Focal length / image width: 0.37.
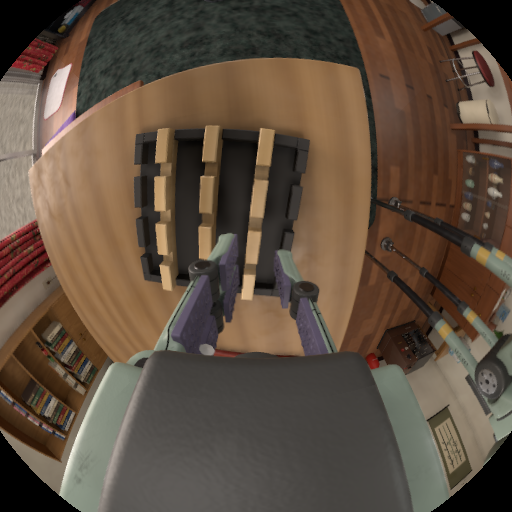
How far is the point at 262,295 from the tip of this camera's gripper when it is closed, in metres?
0.087

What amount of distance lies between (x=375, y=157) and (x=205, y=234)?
112.6 cm

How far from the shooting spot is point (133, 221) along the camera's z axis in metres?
0.189

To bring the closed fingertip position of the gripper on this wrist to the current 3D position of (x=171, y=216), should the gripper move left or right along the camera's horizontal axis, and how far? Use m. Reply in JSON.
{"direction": "left", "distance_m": 0.086}

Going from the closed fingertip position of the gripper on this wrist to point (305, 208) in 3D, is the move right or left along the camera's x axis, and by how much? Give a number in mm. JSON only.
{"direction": "right", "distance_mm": 52}

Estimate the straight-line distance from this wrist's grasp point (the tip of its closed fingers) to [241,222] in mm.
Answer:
73

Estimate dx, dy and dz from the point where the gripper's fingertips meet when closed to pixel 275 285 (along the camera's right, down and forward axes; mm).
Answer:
(22, 22, 73)

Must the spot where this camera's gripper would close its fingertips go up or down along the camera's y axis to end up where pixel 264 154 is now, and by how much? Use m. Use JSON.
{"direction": "up", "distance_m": 0.094}

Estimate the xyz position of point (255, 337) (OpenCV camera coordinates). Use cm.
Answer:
(-0.1, 12.6, 27.0)

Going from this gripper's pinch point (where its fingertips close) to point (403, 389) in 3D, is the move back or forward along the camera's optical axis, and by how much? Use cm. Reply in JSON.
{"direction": "back", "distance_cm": 10.5}

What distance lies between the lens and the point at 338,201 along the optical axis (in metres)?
0.182

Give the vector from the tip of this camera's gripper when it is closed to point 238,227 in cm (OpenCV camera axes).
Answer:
(-1.8, -4.1, 5.8)

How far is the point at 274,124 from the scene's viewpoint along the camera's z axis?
0.489 feet

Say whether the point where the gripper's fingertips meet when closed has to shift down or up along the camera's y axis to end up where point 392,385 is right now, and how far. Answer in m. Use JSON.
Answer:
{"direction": "down", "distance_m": 0.021}

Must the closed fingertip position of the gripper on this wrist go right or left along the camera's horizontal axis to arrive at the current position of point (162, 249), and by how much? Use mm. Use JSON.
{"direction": "left", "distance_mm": 95}

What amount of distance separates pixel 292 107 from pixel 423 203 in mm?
1421

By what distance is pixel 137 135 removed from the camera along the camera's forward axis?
13.2cm

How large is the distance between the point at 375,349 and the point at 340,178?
2.200 metres

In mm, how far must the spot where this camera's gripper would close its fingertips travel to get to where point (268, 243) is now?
71

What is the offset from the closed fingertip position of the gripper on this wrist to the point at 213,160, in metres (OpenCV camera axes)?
(-0.036, -0.091, 0.007)
